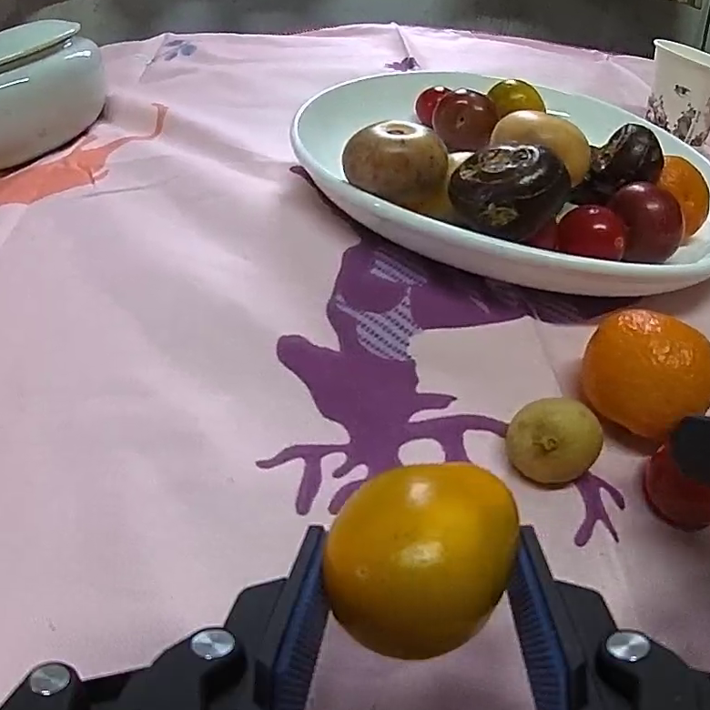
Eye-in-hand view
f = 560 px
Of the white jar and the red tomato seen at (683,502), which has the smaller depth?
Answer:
The red tomato.
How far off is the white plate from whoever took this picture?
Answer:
286 mm.
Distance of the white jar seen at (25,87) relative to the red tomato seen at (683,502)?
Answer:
419 mm.
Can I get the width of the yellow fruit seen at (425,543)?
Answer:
36 mm.
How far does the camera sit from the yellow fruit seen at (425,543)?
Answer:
95 mm.
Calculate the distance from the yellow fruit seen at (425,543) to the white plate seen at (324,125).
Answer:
267 mm.
